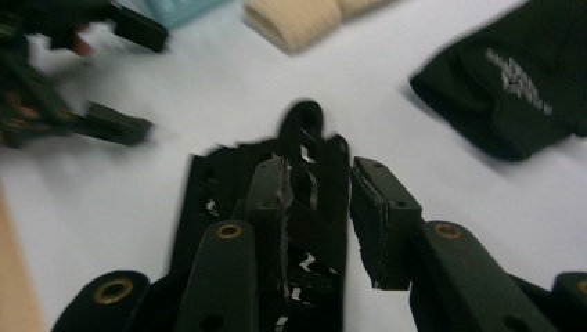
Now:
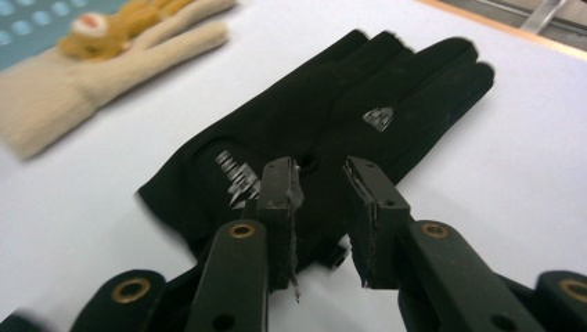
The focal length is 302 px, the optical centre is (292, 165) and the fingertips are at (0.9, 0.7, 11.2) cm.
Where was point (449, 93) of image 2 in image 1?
out of view
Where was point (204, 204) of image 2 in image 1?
[477, 86]
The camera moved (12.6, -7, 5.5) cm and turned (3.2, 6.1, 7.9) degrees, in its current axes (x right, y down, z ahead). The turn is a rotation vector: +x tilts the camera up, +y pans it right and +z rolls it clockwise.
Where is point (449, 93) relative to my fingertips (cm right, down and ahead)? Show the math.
Same point in image 1: out of view, so can't triangulate
Depth by eye ≈ 16.7 cm
Right of the camera = (x - centre x) × depth / focal length = (449 - 292) × 16.7 / 302 = 8.7 cm
Down from the camera = (y - centre y) × depth / focal length = (93 - 165) × 16.7 / 302 = -4.0 cm
Offset = (right, down, depth) - fingertips = (8.7, -4.0, 16.7) - (0.9, 0.7, 11.2) = (7.8, -4.7, 5.5) cm
Between the fingers? no
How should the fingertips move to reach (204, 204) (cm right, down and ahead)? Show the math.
Same point in image 1: (477, 86)
Lens distortion: small
Without the rotation = (477, 86) rotated by (-3.2, -6.1, -7.9) degrees = (423, 87)
Shift in x = 423 - 204 = 219 px
Pixels from centre = 423 - 292 = 131 px
Depth = (focal length × move right - pixels from centre × move ahead) / shift = (302 × 12.6 - 131 × 5.5) / 219 = (3805.2 - 720.5) / 219 = 3084.7 / 219 = 14.1 cm
Right of the camera = (x - centre x) × depth / focal length = (204 - 292) × 14.1 / 302 = -4.1 cm
Down from the camera = (y - centre y) × depth / focal length = (204 - 165) × 14.1 / 302 = 1.8 cm
Offset = (right, down, depth) - fingertips = (-4.1, 1.8, 14.1) - (0.9, 0.7, 11.2) = (-5.0, 1.1, 2.9) cm
Between the fingers? no
